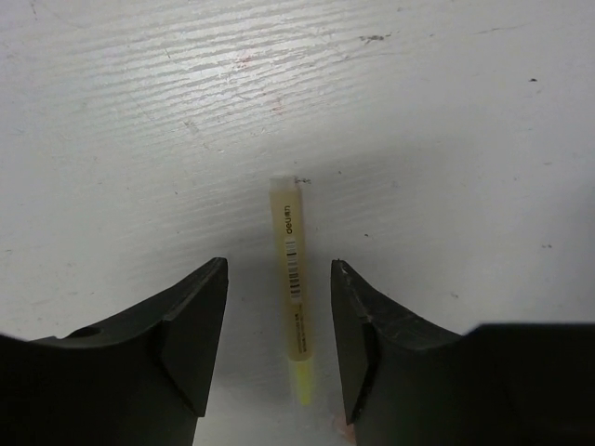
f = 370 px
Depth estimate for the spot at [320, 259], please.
The camera is 160 millimetres from the spot at [320, 259].
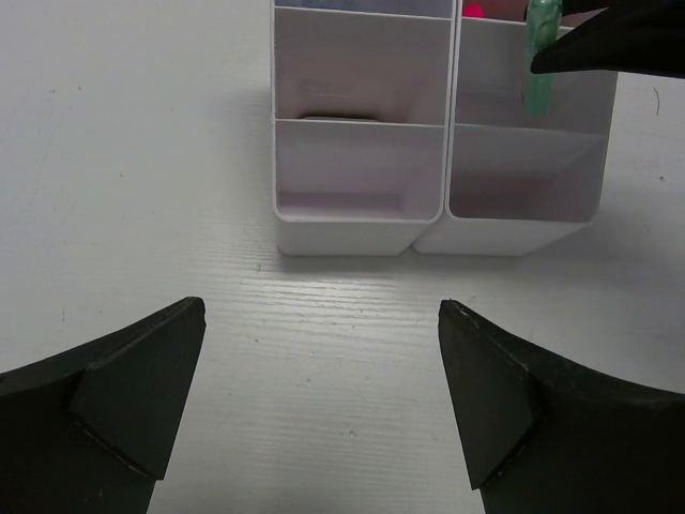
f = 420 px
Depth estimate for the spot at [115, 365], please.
The camera is 91 millimetres from the spot at [115, 365].
